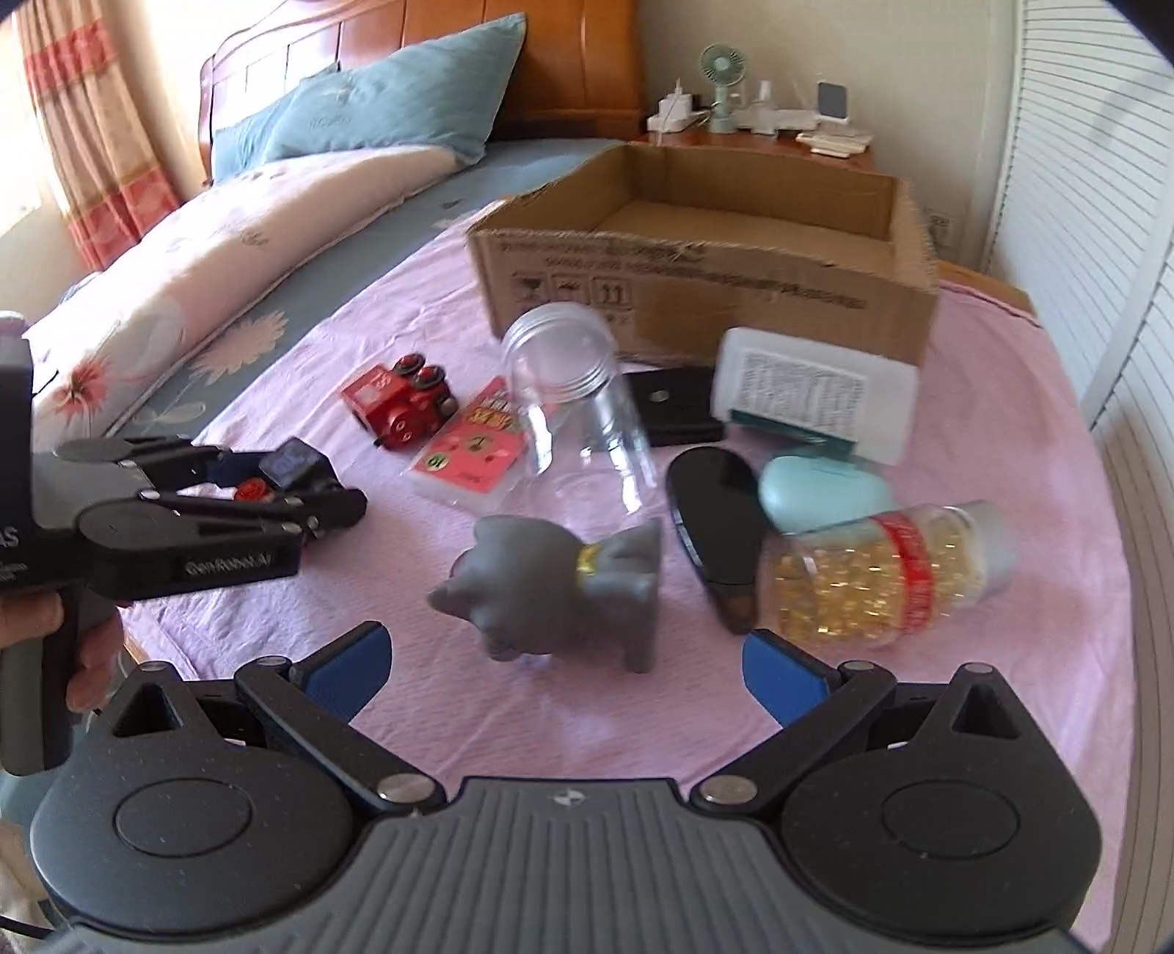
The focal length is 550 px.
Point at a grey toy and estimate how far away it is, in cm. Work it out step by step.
Pixel: (536, 591)
Edges: (441, 585), (657, 597)
Size in pixels = √((657 - 441)² + (597 - 585)²) = 216 px
Actual size ≈ 6.8 cm
Distance from the camera = focal length × actual size / size in pixels = 550 × 6.8 / 216 = 17.3 cm
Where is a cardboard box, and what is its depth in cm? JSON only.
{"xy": [687, 246], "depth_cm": 23.5}
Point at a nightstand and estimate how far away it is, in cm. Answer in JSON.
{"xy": [797, 147], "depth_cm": 84.8}
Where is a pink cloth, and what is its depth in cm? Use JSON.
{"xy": [1000, 432], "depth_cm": 23.6}
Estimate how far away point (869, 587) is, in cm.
15.3
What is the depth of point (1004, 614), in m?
0.171
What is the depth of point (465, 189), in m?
0.841
